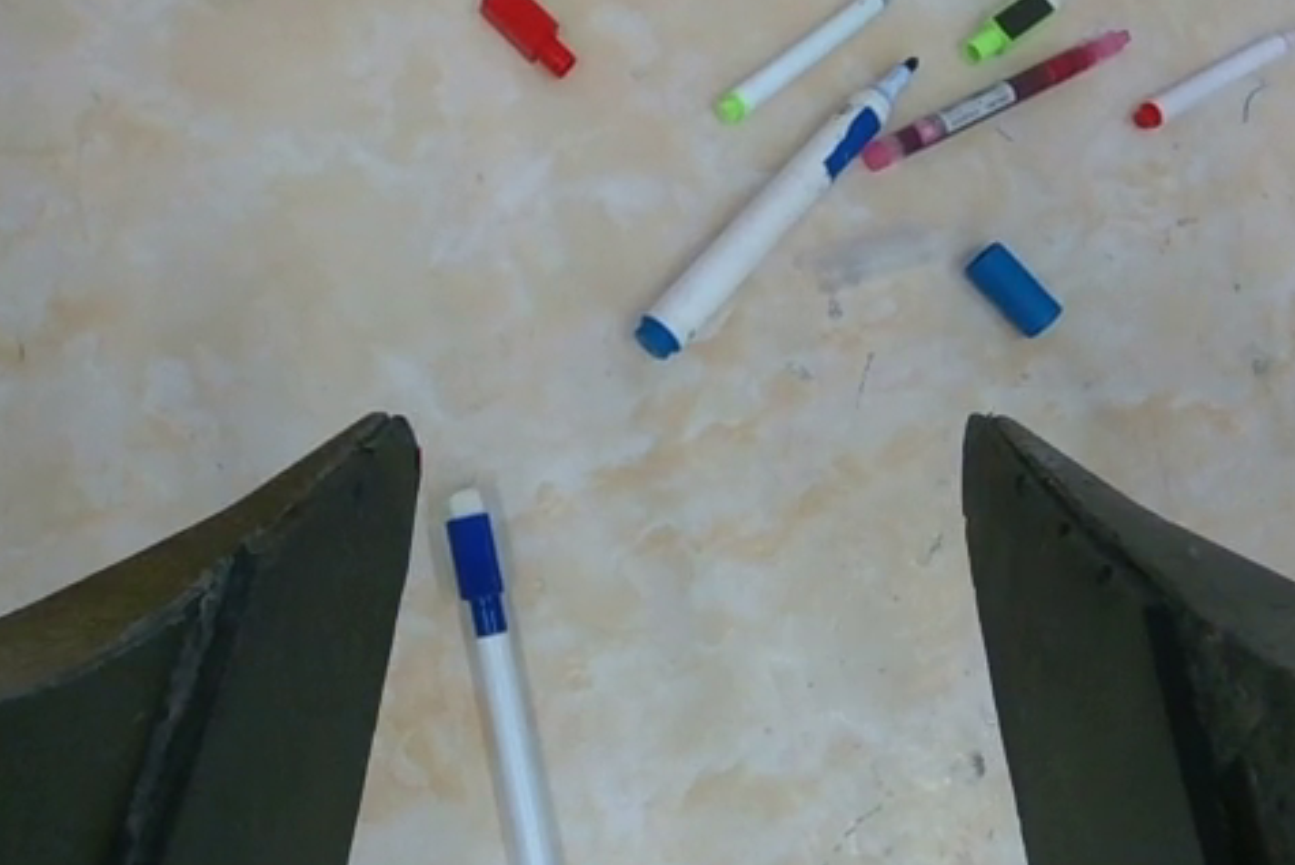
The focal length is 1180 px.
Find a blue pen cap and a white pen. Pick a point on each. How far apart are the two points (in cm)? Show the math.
Blue pen cap: at (1001, 279), depth ≈ 37.9 cm
White pen: at (857, 15), depth ≈ 40.1 cm
Gap in the image plane ≈ 10.0 cm
Depth gap = 40.1 − 37.9 = 2.2 cm
Total distance = √(gap in the image plane² + depth gap²) = √(10.0² + 2.2²) = 10.2 cm
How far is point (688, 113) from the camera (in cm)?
38.6
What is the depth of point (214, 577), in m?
0.093
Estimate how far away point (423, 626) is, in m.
0.327
